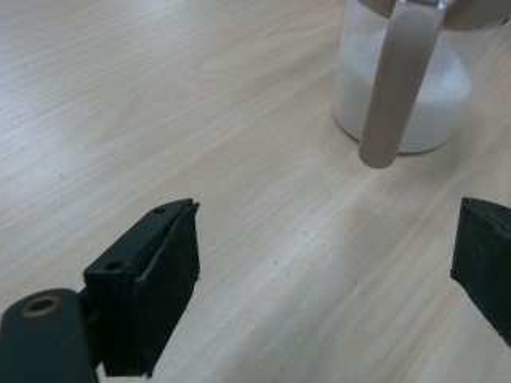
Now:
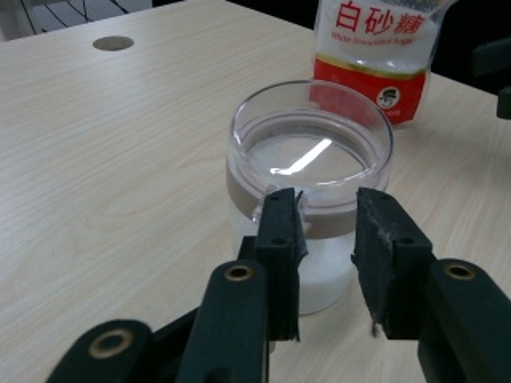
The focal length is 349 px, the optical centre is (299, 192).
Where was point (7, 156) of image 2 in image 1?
[102, 26]
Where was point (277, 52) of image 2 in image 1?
out of view
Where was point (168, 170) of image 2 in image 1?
[256, 38]
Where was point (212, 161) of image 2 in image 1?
[298, 31]
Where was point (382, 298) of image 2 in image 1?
on the gripper
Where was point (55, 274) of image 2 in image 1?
[162, 114]
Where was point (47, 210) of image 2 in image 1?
[146, 67]
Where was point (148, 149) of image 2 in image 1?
[233, 22]
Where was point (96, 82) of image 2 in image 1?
out of view
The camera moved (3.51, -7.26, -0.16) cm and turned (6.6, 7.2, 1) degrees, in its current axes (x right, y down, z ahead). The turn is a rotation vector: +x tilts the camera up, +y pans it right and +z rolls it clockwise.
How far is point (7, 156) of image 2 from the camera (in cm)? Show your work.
Same point in image 1: (102, 26)
Lens distortion: small
Without the rotation = (102, 26) rotated by (-6.6, -7.2, -1) degrees = (48, 66)
Disparity in y = 66 - 156 = -90 px
Pixels from centre = 66 - 192 = -126 px
Depth = (focal length * move down - pixels from centre * move ahead) / disparity = (349 * (-7.26) - (-126) * (-0.16)) / (-90) = (-2533.74 - 20.16) / (-90) = -2553.9 / (-90) = 28.4 cm
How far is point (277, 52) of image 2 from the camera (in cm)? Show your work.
Same point in image 1: out of view, so can't triangulate
Depth by eye ~ 48.5 cm
